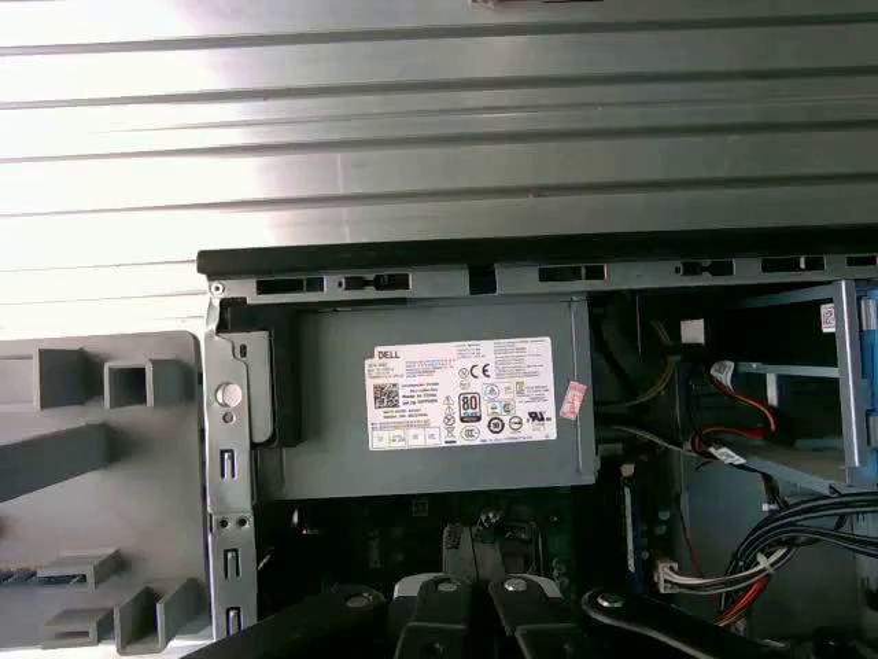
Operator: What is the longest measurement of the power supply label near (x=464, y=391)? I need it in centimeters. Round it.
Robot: 8 cm.
